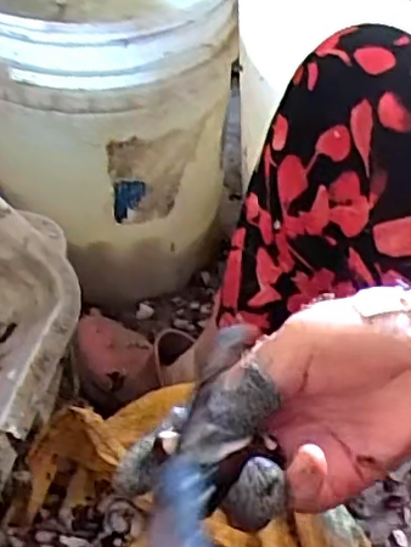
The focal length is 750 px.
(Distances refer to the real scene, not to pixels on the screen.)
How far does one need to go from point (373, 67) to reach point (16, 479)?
0.357 m

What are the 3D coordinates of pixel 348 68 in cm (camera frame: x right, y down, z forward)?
(9.0, -12.8, 46.8)

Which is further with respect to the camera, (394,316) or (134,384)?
(134,384)

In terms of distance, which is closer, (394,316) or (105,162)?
(394,316)

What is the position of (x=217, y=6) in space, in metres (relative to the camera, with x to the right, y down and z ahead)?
(0.011, -0.246, 0.697)

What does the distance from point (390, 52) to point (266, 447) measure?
10.73 inches

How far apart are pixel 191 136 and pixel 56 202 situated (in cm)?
15.7

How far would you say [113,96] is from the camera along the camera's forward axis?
2.234ft

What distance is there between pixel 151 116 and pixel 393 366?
47.1 centimetres

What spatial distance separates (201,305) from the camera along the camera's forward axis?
91.7cm

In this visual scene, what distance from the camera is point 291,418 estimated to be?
1.045ft

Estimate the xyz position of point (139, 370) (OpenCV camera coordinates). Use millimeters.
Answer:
(-65, 96, 738)

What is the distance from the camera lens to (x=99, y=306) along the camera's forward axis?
90.5 centimetres

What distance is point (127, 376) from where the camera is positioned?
746 millimetres

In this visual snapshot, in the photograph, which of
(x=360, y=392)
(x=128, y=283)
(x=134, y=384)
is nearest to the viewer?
(x=360, y=392)

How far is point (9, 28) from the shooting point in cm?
64.8

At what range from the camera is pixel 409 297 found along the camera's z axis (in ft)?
0.990

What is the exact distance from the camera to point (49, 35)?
0.639m

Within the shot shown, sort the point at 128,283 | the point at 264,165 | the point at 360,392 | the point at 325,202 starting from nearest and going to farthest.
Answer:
the point at 360,392, the point at 325,202, the point at 264,165, the point at 128,283

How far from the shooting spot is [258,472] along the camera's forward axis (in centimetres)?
26.9

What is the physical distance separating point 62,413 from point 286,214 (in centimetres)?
21.3

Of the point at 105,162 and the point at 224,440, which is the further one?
the point at 105,162

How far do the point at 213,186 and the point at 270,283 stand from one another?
1.093 feet
